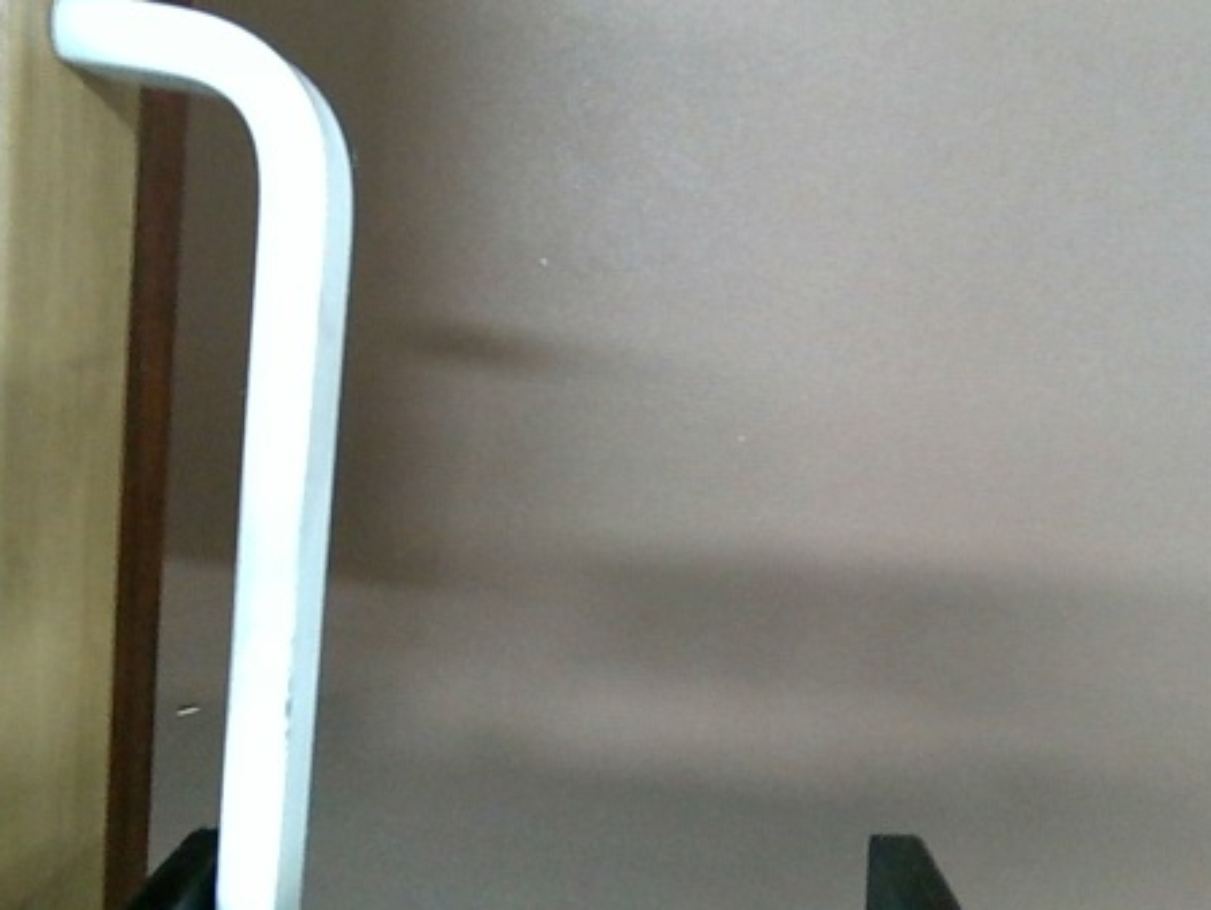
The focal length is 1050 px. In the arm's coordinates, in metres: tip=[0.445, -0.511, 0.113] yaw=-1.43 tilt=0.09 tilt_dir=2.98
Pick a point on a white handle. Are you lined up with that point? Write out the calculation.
White handle: at (165, 47)
Where the gripper would land: (603, 618)
Error right in the image ≈ -0.040 m
Error up in the image ≈ 0.117 m
Image right, in the arm's axes = (cos(yaw), sin(yaw)) = (cos(-1.43), sin(-1.43)) = (0.140, -0.990)
Image up, in the arm's axes = (-sin(yaw), cos(yaw)) = (0.990, 0.140)
Move = error right × image right + error up × image up = -0.040 × (0.140, -0.990) + 0.117 × (0.990, 0.140) = (0.110, 0.056) m
Goal = tip + move = (0.445, -0.511) + (0.110, 0.056) = (0.555, -0.455) m
Distance to move = √(0.110² + 0.056²) = 0.123 m
Lined up (within 0.02 m)? 0.123 ≥ 0.02, so no
